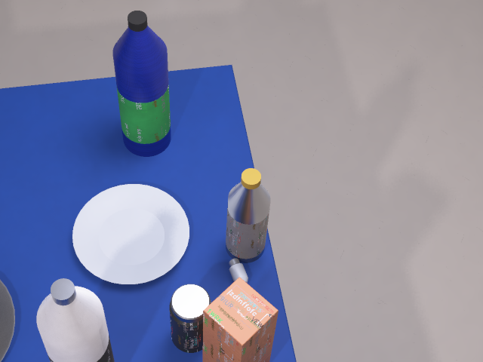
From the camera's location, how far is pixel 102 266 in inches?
56.94

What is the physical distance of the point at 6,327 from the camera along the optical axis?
1.37 m

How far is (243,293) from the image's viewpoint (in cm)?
121.5

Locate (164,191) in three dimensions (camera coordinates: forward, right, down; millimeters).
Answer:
(1526, -135, 19)

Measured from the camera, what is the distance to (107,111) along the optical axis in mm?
1640

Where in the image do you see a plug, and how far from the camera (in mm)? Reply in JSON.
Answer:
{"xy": [238, 270], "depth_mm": 1439}

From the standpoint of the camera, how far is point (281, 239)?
2307mm

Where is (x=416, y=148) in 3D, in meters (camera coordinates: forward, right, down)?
(2.489, 0.496, -0.091)

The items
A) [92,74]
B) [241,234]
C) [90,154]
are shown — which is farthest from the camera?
[92,74]

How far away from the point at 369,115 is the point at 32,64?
100.9cm

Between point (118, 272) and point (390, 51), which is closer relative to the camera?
point (118, 272)

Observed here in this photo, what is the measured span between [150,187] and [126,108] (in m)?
0.14

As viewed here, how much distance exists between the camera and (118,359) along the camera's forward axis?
1.37 meters

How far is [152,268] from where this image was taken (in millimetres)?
1448

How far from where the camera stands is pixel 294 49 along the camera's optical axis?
268.1 centimetres

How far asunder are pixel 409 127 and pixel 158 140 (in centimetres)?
116.4

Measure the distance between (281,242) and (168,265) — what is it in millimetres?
883
